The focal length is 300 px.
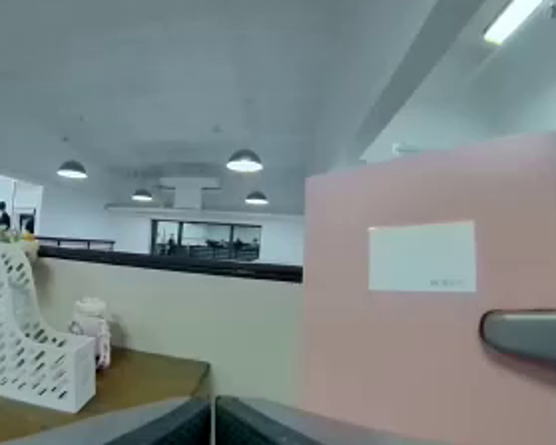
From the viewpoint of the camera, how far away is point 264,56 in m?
3.509

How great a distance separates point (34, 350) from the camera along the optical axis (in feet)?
1.267

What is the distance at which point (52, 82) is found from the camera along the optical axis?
11.266 ft

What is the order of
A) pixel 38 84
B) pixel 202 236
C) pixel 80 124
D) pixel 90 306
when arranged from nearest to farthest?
1. pixel 90 306
2. pixel 38 84
3. pixel 80 124
4. pixel 202 236

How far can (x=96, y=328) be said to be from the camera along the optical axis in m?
0.606

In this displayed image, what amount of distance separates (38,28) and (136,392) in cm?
405.4

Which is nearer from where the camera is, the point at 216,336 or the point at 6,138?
the point at 216,336

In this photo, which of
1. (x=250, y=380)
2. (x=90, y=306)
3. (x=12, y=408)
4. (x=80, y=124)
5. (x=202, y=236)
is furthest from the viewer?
(x=202, y=236)

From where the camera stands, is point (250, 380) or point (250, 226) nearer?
point (250, 380)

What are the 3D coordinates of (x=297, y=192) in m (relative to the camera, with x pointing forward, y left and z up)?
(6.498, -0.429, 0.636)

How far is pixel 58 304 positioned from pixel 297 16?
3.344 meters

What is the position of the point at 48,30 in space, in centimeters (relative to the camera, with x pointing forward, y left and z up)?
(256.4, 249.9, 235.2)

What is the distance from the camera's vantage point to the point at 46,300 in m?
0.737

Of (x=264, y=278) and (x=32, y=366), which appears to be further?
(x=264, y=278)

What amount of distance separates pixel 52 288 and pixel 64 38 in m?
3.625

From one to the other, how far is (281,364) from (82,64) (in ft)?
14.335

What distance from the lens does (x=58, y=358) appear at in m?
0.393

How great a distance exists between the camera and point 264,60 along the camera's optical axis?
359.4cm

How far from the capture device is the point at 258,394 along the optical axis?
736 mm

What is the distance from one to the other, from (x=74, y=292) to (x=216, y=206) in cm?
566.0

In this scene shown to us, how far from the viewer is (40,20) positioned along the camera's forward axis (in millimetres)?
2381

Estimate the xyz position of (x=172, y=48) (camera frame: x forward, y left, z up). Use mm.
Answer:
(3262, 1181, 2143)

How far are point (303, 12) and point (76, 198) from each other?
5370 mm
